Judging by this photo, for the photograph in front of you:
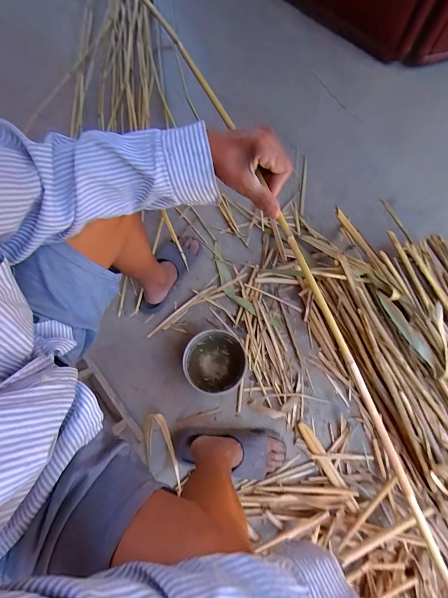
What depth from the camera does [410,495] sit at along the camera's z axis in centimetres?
31.0

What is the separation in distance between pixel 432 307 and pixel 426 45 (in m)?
0.990

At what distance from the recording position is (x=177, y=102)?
1.242 m

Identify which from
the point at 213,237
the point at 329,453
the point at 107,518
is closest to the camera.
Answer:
the point at 107,518

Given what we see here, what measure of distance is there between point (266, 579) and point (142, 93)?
1350mm

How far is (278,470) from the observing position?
0.763 metres

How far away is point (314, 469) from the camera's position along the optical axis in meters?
0.755

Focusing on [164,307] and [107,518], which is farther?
[164,307]

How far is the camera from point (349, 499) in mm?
710

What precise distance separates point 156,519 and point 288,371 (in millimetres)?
547

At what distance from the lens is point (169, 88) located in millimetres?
1243

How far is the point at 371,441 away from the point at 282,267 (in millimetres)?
514

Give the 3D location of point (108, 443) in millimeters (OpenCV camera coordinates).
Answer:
(-183, 228, 472)

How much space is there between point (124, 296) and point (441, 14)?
1.376 m

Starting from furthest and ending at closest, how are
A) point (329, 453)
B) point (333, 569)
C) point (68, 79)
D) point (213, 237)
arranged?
point (68, 79)
point (213, 237)
point (329, 453)
point (333, 569)

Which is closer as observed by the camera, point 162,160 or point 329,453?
point 162,160

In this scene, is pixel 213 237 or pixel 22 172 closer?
pixel 22 172

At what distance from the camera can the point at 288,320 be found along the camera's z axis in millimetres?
855

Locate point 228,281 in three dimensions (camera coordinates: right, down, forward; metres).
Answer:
(0.012, -0.052, 0.895)

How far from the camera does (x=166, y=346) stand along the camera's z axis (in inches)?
33.38

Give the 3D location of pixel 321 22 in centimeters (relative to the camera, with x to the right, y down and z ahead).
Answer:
(36.1, -101.7, 110.3)

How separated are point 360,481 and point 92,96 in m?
1.539

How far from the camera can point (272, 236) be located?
3.070 feet
